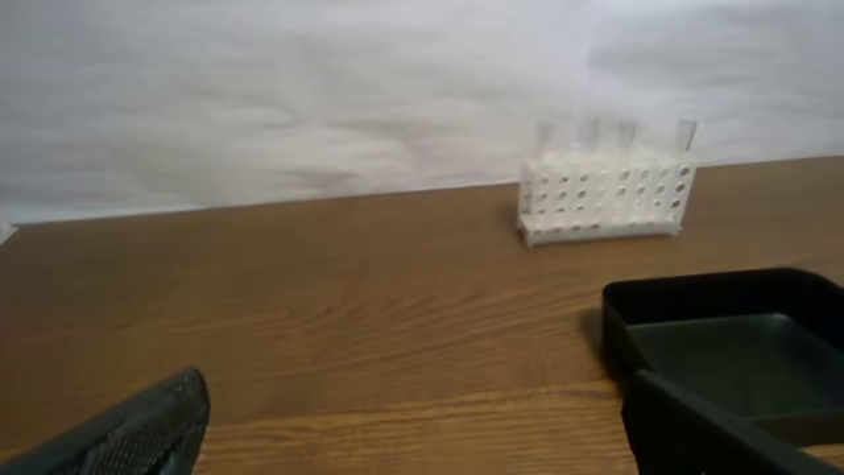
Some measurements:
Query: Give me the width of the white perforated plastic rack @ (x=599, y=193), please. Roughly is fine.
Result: 10 centimetres
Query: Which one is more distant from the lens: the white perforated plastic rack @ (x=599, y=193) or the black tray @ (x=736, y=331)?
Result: the white perforated plastic rack
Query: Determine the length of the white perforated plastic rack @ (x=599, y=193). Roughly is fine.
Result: 18 centimetres
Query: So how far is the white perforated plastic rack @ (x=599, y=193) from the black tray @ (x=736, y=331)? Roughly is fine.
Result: 17 centimetres
